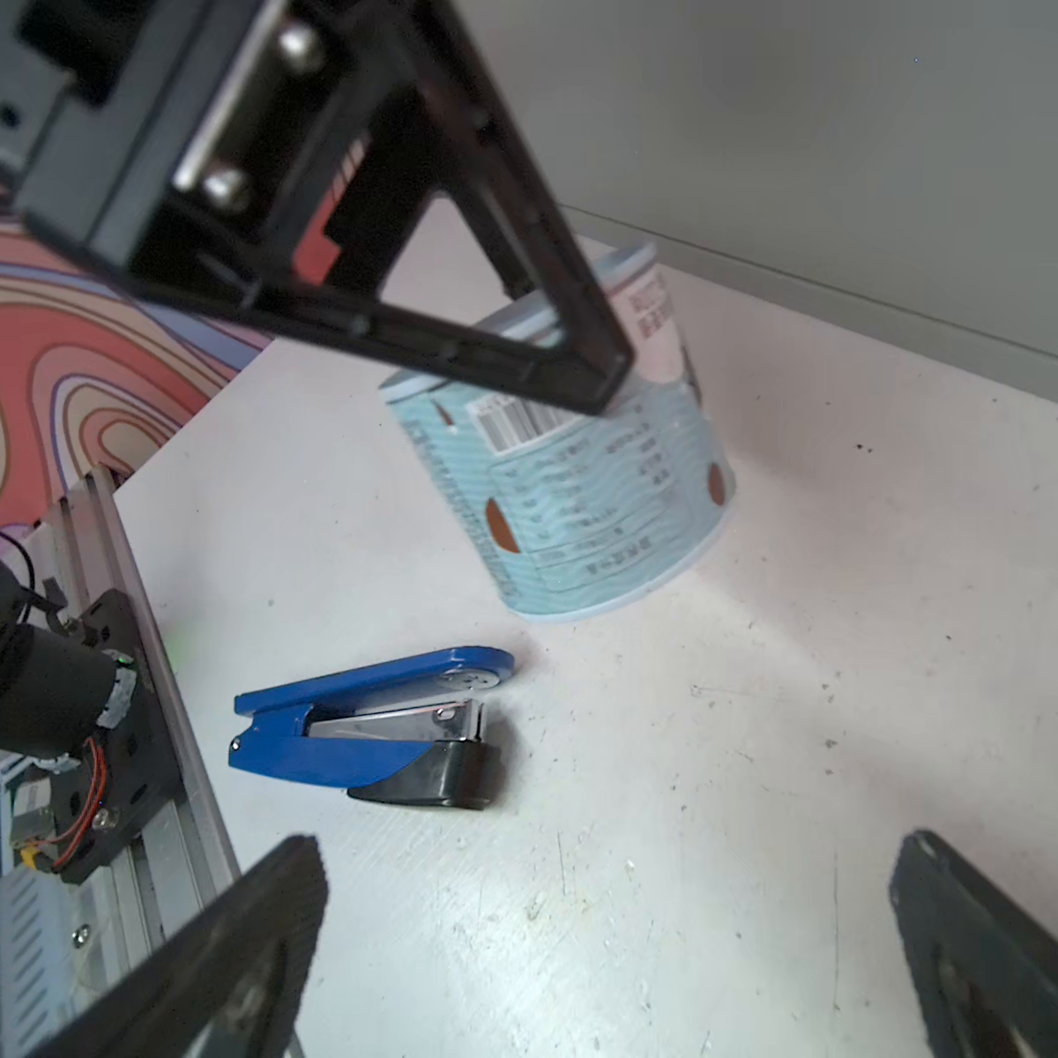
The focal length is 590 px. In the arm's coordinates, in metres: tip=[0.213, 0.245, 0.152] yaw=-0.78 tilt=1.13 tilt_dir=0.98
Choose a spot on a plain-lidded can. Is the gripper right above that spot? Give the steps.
Plain-lidded can: at (592, 504)
Spot straight below the gripper: (751, 929)
Error right in the image ~ 0.000 m
Error up in the image ~ 0.064 m
Image right, in the arm's axes = (cos(yaw), sin(yaw)) = (cos(-0.78), sin(-0.78)) = (0.711, -0.703)
Image up, in the arm's axes = (-sin(yaw), cos(yaw)) = (0.703, 0.711)
Move = error right * image right + error up * image up = 0.000 * (0.711, -0.703) + 0.064 * (0.703, 0.711) = (0.045, 0.046) m
Goal = tip + move = (0.213, 0.245) + (0.045, 0.046) = (0.258, 0.291) m
Length of the move = sqrt(0.045**2 + 0.046**2) = 0.064 m
Lined up (within 0.02 m)? 0.064 >= 0.02, so no
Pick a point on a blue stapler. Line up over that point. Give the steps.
Blue stapler: at (380, 729)
Spot straight below the gripper: (751, 929)
Error right in the image ~ -0.153 m
Error up in the image ~ 0.075 m
Image right, in the arm's axes = (cos(yaw), sin(yaw)) = (cos(-0.78), sin(-0.78)) = (0.711, -0.703)
Image up, in the arm's axes = (-sin(yaw), cos(yaw)) = (0.703, 0.711)
Move = error right * image right + error up * image up = -0.153 * (0.711, -0.703) + 0.075 * (0.703, 0.711) = (-0.056, 0.161) m
Goal = tip + move = (0.213, 0.245) + (-0.056, 0.161) = (0.157, 0.406) m
Length of the move = sqrt((-0.056)**2 + 0.161**2) = 0.170 m
Lined up already (within 0.02 m)? 0.170 >= 0.02, so no
